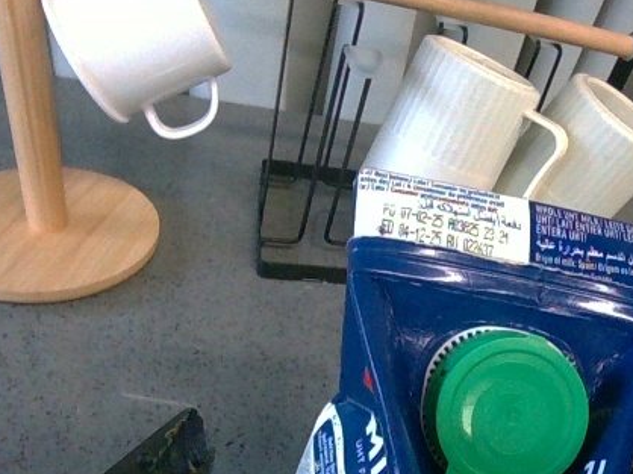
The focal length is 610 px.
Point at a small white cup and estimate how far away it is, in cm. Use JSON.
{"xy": [137, 34], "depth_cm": 28.8}
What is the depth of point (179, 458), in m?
0.086
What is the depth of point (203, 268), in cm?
39.1
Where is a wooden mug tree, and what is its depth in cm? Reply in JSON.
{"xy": [32, 144], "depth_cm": 32.5}
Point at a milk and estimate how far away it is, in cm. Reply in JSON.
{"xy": [502, 312], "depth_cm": 11.3}
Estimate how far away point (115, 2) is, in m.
0.283
